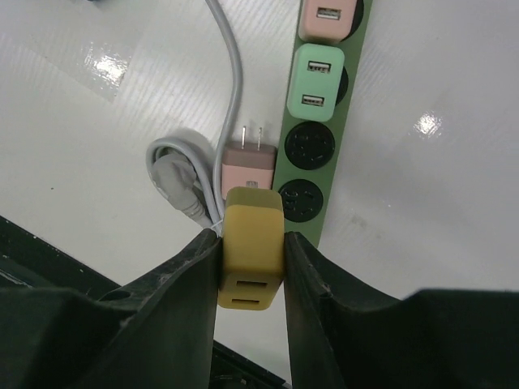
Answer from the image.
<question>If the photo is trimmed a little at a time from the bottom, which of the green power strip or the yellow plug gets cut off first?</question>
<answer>The yellow plug.</answer>
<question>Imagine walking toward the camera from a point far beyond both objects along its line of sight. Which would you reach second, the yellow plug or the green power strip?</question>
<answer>The yellow plug.</answer>
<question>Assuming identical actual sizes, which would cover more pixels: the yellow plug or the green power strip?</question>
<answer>The yellow plug.</answer>
